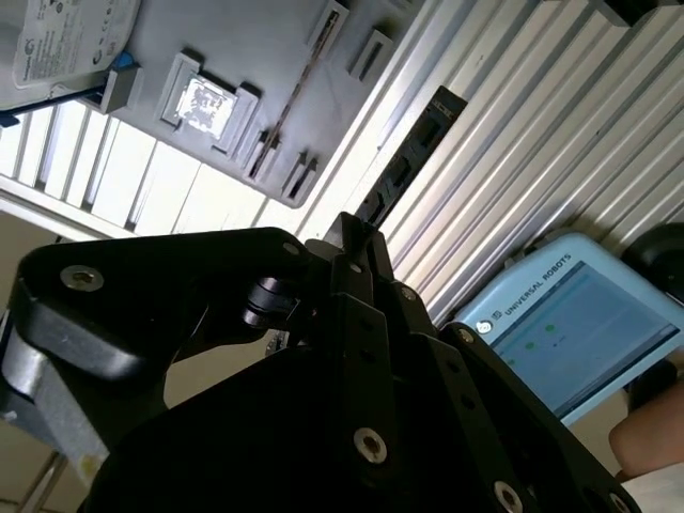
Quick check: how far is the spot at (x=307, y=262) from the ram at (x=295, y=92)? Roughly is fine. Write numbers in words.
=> Twenty-six centimetres.
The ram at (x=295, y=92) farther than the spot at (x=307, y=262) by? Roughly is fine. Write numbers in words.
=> Twenty-two centimetres.
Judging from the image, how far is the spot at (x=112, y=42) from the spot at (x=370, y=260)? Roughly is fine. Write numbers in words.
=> Twenty-six centimetres.
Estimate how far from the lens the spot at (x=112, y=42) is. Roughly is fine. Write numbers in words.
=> Twenty-eight centimetres.
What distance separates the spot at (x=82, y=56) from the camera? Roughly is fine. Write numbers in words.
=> Twenty-six centimetres.
